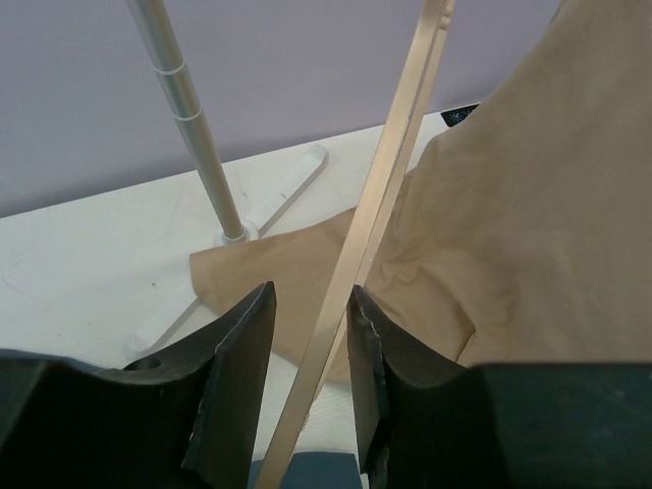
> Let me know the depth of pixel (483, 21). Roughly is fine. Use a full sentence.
In this image, the depth of pixel (483, 21) is roughly 540 millimeters.
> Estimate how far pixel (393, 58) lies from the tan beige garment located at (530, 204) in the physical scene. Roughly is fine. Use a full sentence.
The vector from the tan beige garment located at (530, 204) to pixel (393, 58) has a length of 342 millimeters.
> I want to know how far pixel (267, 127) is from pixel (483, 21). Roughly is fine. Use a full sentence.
Between pixel (267, 127) and pixel (483, 21), the distance is 333 millimeters.
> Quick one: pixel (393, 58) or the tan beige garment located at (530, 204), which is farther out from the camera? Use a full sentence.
Comparing how far the tan beige garment located at (530, 204) and pixel (393, 58) are from the camera, the farther is pixel (393, 58).
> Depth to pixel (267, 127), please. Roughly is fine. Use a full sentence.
Pixel (267, 127) lies at roughly 586 millimeters from the camera.
